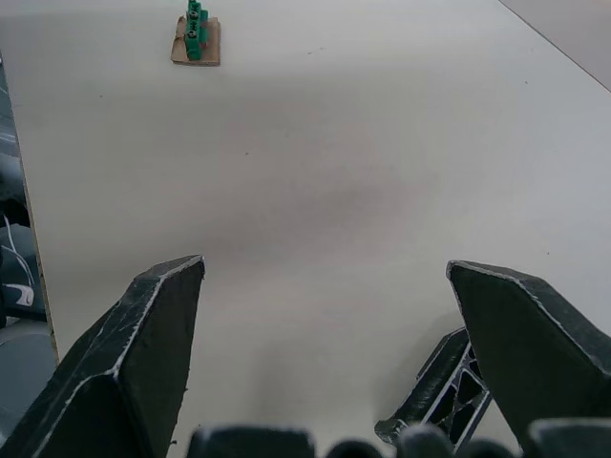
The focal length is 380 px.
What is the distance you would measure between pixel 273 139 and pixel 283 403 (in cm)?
13.6

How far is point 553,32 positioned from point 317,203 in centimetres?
27.4

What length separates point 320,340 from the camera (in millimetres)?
152

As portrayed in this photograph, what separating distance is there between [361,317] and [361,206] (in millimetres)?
60

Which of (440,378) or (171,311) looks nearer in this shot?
(171,311)

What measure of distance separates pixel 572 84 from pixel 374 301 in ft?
0.783

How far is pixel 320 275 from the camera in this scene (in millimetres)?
169

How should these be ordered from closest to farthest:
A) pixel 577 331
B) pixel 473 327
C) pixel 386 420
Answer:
1. pixel 577 331
2. pixel 473 327
3. pixel 386 420

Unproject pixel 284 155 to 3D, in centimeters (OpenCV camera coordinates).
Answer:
(-1.2, -4.1, 20.5)

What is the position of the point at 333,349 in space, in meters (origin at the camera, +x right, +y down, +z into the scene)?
(0.011, 0.049, 0.151)

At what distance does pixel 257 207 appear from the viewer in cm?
18.5

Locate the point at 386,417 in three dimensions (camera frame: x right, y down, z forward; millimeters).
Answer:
(29, 71, 139)

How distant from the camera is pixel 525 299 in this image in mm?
72

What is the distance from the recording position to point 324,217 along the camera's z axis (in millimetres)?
187

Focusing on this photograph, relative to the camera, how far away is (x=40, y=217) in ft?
0.554

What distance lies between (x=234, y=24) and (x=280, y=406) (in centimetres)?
25.1

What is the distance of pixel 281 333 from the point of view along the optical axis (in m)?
0.151

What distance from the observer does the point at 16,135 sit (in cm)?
19.3

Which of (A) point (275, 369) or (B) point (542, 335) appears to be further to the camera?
(A) point (275, 369)

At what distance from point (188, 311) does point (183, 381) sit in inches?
0.62

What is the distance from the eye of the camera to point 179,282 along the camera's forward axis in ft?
0.273

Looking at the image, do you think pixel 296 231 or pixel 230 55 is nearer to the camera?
pixel 296 231

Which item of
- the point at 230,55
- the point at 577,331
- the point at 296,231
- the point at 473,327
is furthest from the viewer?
the point at 230,55
